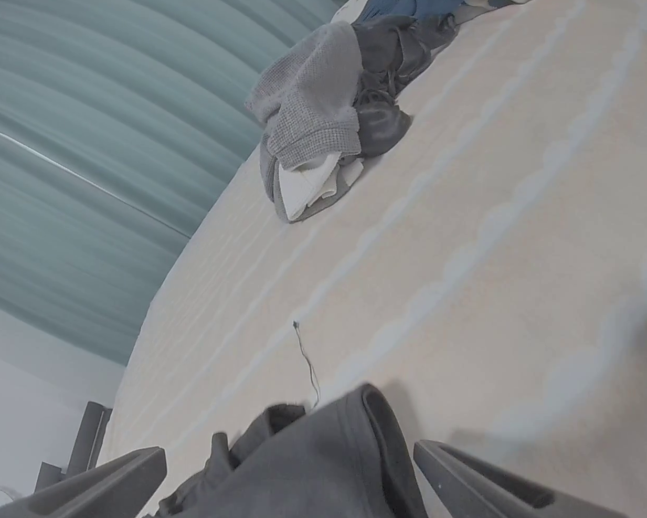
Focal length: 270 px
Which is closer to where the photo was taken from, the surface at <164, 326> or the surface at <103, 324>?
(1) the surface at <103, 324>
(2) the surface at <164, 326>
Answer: 2
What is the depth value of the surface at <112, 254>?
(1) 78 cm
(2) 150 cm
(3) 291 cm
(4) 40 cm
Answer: 2
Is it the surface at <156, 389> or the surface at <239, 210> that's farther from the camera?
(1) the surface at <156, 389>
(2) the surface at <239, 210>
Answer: 2
